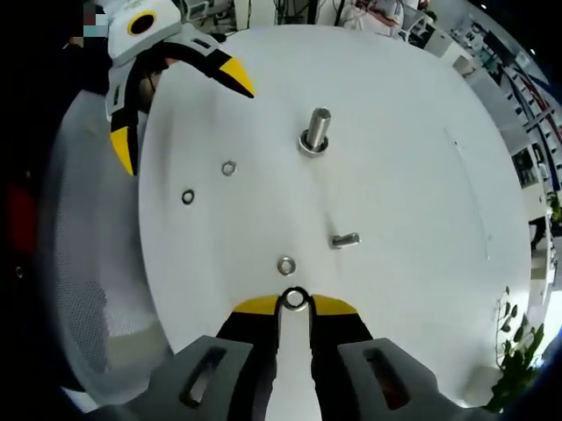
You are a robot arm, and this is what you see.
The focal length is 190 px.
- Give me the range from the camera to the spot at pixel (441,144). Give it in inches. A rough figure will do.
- 10 in
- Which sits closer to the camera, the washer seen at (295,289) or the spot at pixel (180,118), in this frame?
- The washer seen at (295,289)
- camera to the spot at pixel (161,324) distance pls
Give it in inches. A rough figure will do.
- 7 in
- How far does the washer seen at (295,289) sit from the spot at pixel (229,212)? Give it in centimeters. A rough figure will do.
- 12 cm
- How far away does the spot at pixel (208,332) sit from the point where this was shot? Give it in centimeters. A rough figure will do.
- 17 cm
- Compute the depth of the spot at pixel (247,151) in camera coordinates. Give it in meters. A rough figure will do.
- 0.22 m
